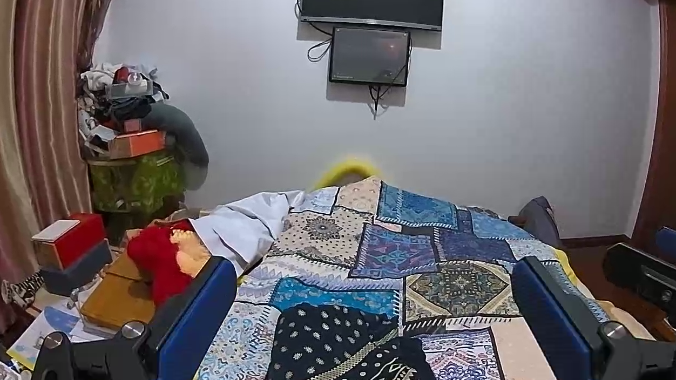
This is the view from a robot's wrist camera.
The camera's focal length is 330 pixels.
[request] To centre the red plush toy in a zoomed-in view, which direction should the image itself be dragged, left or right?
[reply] Right.
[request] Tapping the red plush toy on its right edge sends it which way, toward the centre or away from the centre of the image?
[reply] Away from the centre.
